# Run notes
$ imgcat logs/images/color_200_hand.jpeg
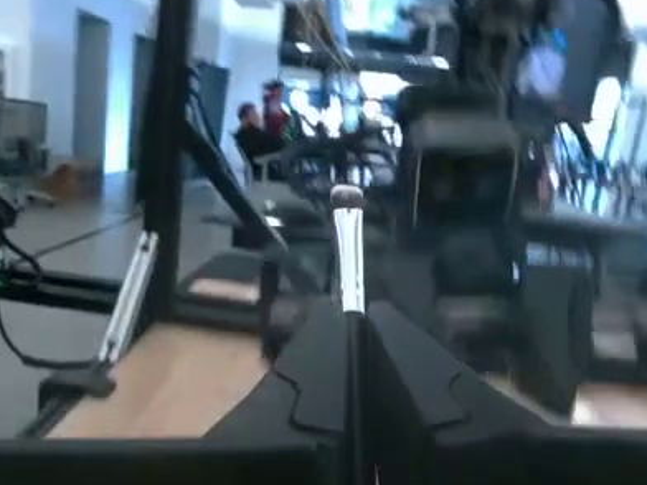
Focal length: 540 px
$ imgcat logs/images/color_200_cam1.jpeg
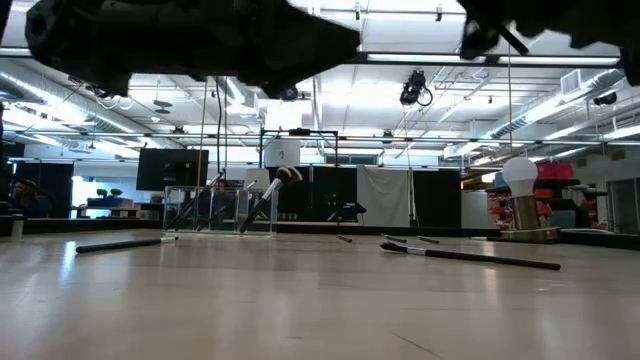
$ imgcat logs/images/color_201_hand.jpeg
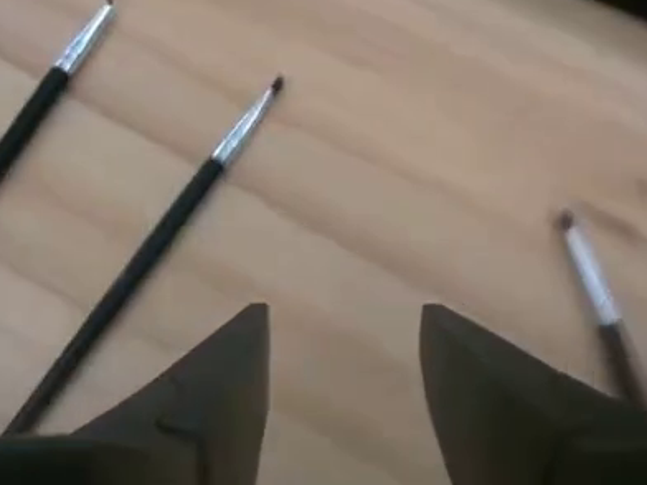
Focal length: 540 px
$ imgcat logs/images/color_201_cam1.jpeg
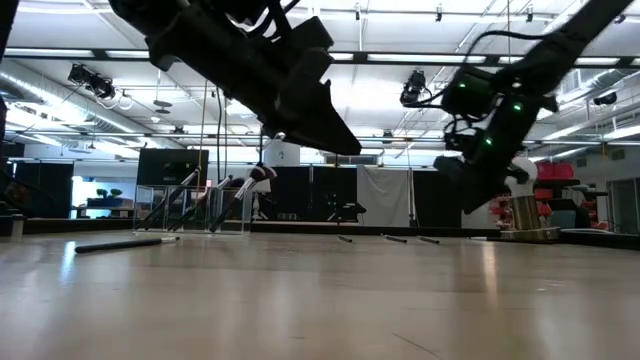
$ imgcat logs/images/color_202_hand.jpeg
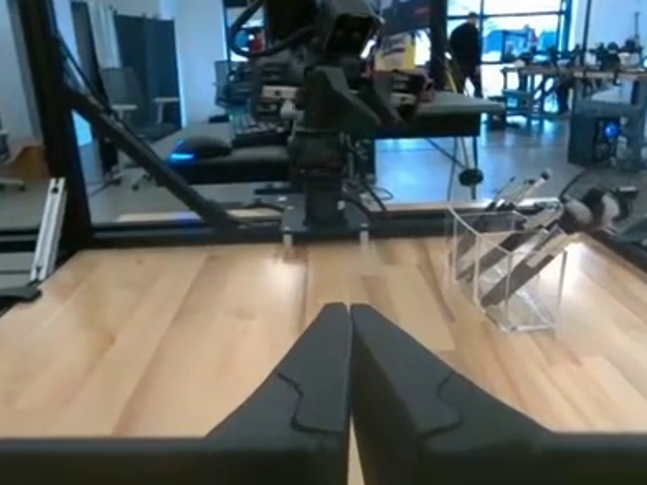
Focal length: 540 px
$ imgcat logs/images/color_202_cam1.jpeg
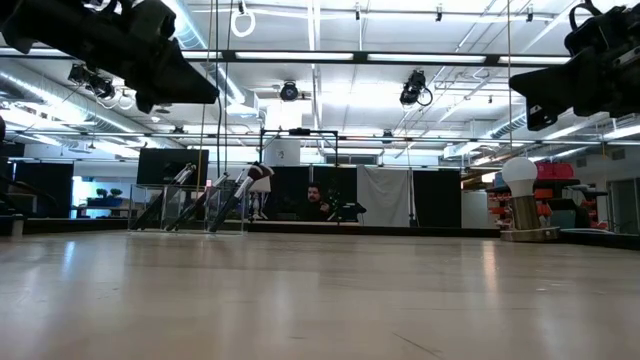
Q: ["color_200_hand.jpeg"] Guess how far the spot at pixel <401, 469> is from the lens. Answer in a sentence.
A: Looking through the camera, the spot at pixel <401, 469> is about 7.3 centimeters away.
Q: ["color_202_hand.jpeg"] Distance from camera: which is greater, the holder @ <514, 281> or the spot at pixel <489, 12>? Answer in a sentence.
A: Of the holder @ <514, 281> and the spot at pixel <489, 12>, the one sitting further away is the spot at pixel <489, 12>.
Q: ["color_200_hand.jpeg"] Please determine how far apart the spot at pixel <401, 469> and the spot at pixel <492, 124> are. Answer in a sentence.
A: distance from the spot at pixel <401, 469> to the spot at pixel <492, 124> is roughly 20.7 centimeters
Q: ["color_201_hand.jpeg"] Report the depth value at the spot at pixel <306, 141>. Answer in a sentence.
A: The camera's distance to the spot at pixel <306, 141> comes out to 17.3 centimeters.
